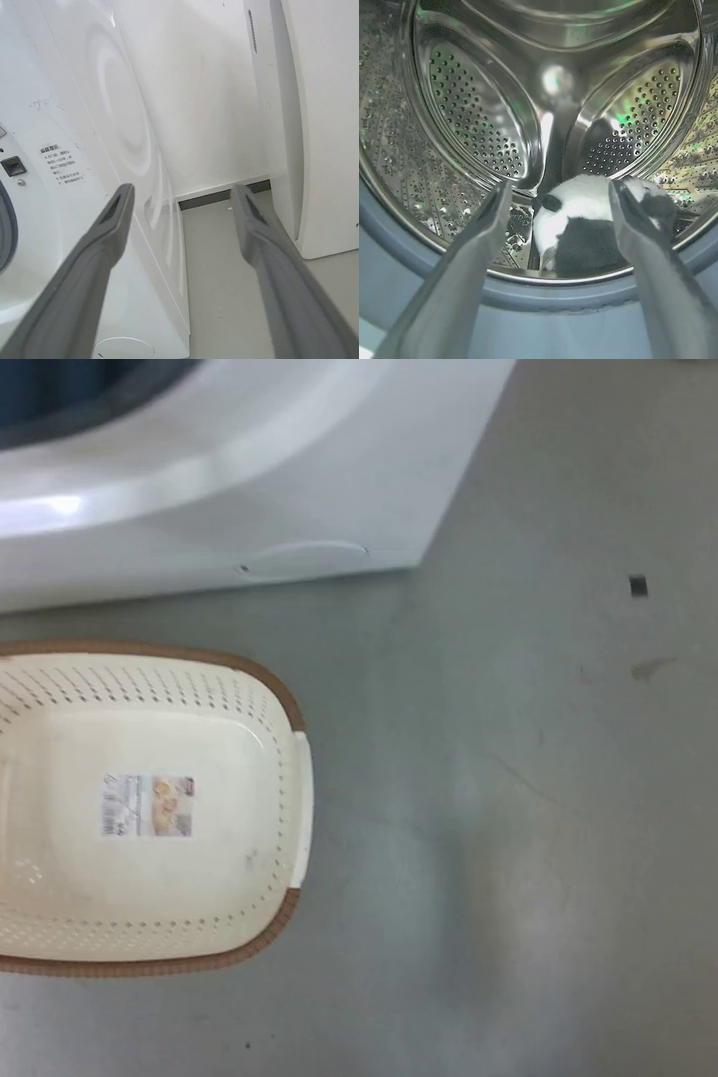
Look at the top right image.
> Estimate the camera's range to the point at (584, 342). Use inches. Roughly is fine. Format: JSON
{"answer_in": 7}
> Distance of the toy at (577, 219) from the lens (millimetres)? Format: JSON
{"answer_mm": 287}
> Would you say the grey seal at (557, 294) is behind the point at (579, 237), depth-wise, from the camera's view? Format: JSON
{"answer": false}
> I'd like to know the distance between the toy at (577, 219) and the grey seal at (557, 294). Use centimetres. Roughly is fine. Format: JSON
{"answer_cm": 9}
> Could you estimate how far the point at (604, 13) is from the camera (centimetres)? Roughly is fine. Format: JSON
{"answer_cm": 38}
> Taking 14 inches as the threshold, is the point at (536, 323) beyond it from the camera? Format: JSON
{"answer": false}
